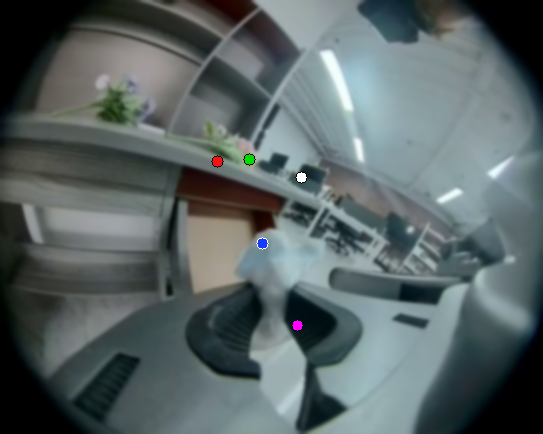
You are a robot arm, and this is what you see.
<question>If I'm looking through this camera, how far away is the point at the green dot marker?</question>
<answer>~34.9 cm</answer>
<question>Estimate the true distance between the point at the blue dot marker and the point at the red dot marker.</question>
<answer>~7.9 cm</answer>
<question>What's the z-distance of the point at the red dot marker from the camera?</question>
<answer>~10.3 cm</answer>
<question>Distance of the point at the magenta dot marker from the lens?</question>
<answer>~7.7 cm</answer>
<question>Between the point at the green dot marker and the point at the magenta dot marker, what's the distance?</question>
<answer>~37.4 cm</answer>
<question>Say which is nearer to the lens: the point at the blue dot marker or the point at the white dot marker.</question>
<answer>The point at the blue dot marker</answer>
